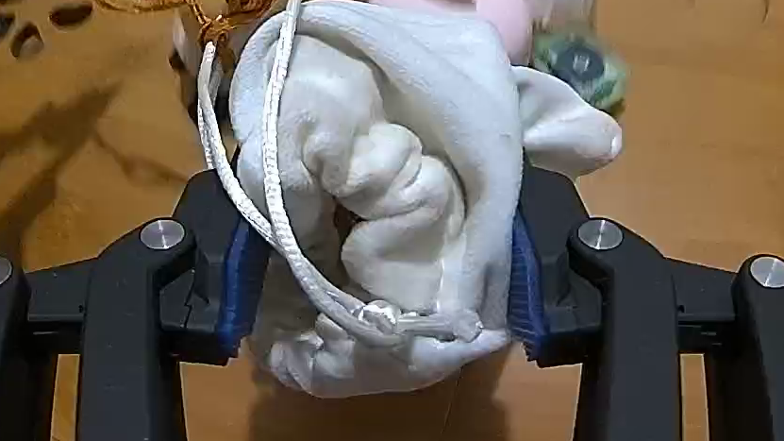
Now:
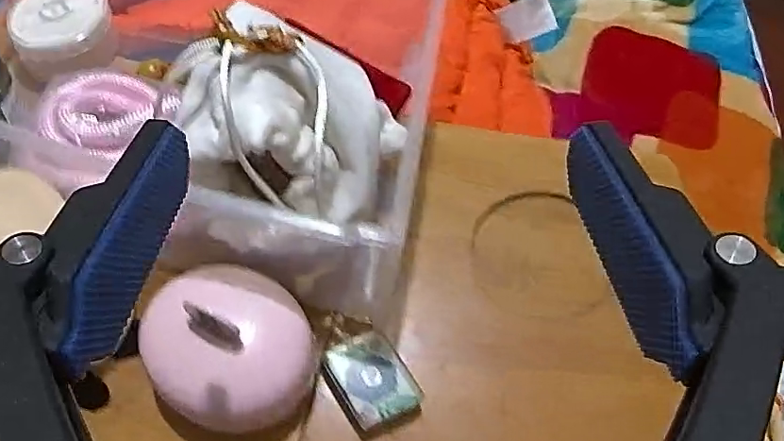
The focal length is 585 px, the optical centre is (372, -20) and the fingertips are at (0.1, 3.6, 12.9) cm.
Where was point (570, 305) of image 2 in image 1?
[735, 25]
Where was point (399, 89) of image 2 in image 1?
out of view
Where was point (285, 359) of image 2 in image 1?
[514, 15]
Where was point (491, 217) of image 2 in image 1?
out of view
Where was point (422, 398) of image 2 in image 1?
[626, 79]
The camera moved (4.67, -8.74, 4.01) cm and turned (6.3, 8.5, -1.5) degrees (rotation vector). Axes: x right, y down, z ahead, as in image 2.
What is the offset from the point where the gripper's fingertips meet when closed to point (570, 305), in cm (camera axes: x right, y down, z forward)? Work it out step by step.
Match in image 1: (735, 25)
Lens distortion: too large to triangulate
Depth ≈ 21.1 cm
Right of the camera ≈ 8.4 cm
Down from the camera ≈ 13.9 cm
From the fingertips = (right, down, depth) − fingertips = (8.4, 13.9, 21.1) − (0.1, 3.6, 12.9) = (8.3, 10.3, 8.2) cm
If I closed now, would that point be between the fingertips? no
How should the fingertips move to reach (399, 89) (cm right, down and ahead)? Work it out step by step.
Match in image 1: out of view, so can't triangulate
Depth ≈ 26.7 cm
Right of the camera = (x − centre x) × depth / focal length = (399 − 372) × 26.7 / 585 = 1.2 cm
Down from the camera = (y − centre y) × depth / focal length = (89 − (-20)) × 26.7 / 585 = 5.0 cm
From the fingertips = (right, down, depth) − fingertips = (1.2, 5.0, 26.7) − (0.1, 3.6, 12.9) = (1.1, 1.4, 13.8) cm
If I closed now, would that point be between the fingertips? no
